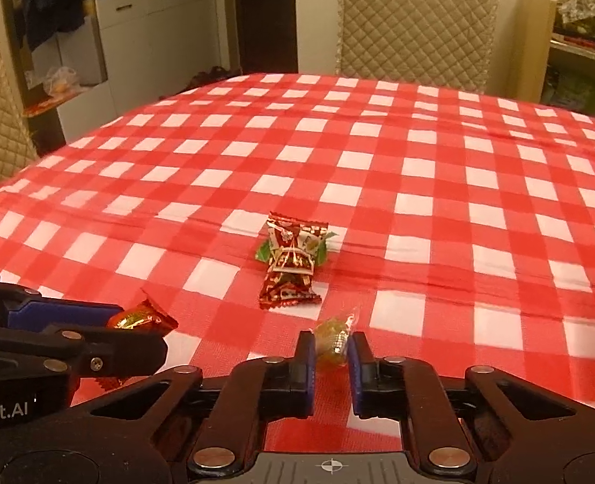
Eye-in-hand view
Compute the depth of the yellow candy at [331, 336] in camera coordinates. Report lengths in meters. Number only.

0.137

I need the actual distance from the yellow candy at [331, 336] to pixel [17, 87], not the on-screen one. Report lengths in meters. Number only.

2.382

Straight-line distance, pixel [485, 354] to pixel [183, 21]? Report lengths in meters. Number only.

2.855

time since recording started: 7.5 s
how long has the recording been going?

it's been going for 7.5 seconds.

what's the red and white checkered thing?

a tablecloth

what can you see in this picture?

wrapped candies, checkered tablecloth, gripper, quilted chairs, shelves

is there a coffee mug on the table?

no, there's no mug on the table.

